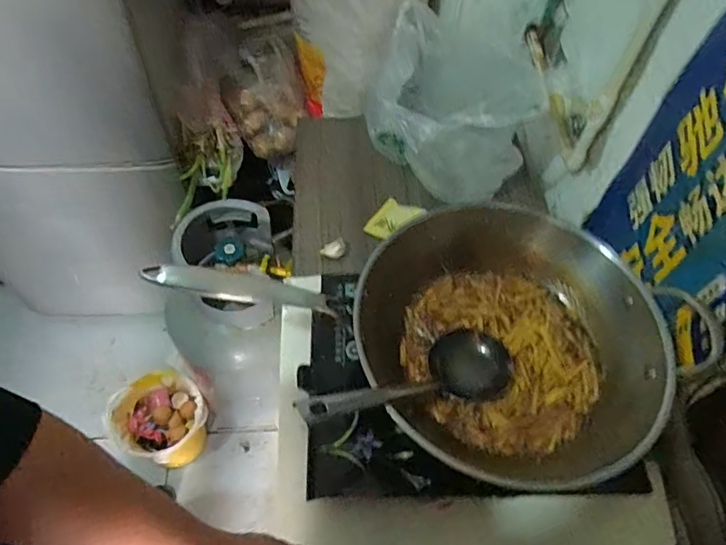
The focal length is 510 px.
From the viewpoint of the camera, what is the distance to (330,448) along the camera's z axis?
601 millimetres

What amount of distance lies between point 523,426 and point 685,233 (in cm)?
30.7

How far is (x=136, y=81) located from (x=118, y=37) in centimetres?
12.0

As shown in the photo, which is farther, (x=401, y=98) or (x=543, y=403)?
(x=401, y=98)

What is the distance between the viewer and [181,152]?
112.9cm

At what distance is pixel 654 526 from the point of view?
61.0 cm

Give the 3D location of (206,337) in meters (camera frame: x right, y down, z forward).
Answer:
(-0.301, 0.125, 0.989)

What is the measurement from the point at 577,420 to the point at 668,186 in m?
0.318

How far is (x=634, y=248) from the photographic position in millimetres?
713

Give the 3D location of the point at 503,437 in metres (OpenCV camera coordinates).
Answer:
(0.151, 0.176, 0.550)

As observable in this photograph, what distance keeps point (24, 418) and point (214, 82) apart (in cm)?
95.1

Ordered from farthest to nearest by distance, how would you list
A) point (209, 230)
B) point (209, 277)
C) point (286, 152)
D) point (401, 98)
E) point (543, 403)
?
point (286, 152), point (209, 230), point (401, 98), point (543, 403), point (209, 277)

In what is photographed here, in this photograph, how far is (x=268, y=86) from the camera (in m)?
1.126

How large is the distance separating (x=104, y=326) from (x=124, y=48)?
0.939 metres

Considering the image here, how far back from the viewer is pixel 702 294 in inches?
23.15

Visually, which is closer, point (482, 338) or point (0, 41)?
point (482, 338)

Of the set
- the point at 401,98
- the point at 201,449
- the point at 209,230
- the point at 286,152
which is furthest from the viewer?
the point at 201,449

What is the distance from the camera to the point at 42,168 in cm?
104.9

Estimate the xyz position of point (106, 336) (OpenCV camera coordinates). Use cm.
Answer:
(-77.3, 19.1, 154.8)

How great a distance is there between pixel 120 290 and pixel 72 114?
625 mm

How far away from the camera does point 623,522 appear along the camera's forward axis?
61.5 cm

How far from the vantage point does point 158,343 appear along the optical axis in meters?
1.518

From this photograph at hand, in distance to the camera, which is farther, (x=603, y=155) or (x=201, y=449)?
(x=201, y=449)
